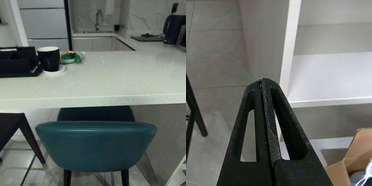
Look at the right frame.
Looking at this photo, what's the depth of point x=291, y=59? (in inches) 17.7 in
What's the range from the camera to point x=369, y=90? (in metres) 0.578 m
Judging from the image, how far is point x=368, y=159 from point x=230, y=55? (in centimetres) 99.3 cm
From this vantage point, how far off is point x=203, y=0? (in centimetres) 196.2 cm
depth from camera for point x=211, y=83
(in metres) 1.249 m
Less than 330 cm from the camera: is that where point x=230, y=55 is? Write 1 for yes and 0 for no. 1
